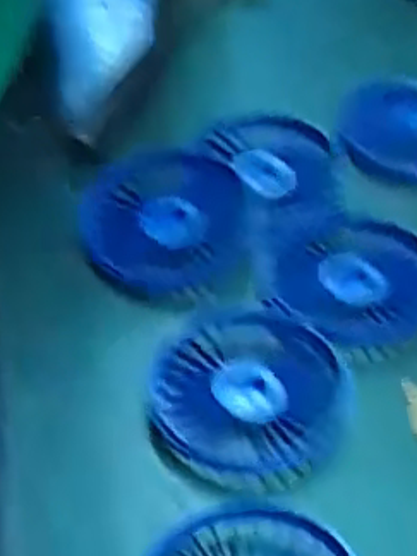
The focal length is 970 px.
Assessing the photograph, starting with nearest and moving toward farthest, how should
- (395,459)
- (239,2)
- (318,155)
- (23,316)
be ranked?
(395,459), (23,316), (318,155), (239,2)

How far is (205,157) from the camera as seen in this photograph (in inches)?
20.73

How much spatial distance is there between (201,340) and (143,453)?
0.064 metres

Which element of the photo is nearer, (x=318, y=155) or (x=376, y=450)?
(x=376, y=450)

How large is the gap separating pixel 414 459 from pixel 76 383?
6.17 inches

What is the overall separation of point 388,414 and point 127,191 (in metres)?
0.177

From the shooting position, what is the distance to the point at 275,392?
1.410ft

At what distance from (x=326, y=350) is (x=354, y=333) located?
18 millimetres

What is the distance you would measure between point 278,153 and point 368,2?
0.249m

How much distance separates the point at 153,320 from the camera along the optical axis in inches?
18.13

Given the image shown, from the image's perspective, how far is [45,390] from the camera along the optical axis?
1.475 ft

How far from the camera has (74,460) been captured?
1.370 feet

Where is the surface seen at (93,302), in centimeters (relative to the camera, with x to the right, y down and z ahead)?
(-5.6, 1.2, 47.2)

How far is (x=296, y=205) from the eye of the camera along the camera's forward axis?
0.521 metres

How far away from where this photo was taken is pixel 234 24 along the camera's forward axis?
0.704 m

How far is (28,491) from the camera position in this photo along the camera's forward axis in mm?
408

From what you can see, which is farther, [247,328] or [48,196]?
[48,196]

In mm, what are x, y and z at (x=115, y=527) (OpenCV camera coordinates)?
(-38, 102, 389)

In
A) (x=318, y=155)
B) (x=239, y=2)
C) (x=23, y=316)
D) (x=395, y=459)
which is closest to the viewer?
(x=395, y=459)

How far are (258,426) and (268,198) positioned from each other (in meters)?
0.148

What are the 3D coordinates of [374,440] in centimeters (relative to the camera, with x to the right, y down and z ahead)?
(7.4, 7.2, 42.2)

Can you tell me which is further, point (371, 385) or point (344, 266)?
point (344, 266)

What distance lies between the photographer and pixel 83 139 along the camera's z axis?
1.741 ft
